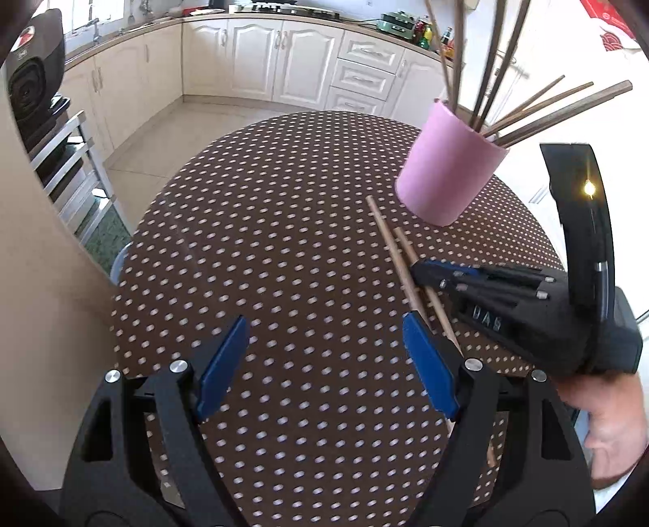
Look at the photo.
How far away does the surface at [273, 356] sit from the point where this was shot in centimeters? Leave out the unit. 14.5
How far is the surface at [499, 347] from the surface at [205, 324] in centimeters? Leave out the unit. 24.3
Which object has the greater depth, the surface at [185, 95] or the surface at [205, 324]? surface at [185, 95]
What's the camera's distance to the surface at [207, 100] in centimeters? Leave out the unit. 155.9
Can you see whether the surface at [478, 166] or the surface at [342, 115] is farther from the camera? surface at [342, 115]
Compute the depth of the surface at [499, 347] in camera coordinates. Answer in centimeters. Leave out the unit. 17.8
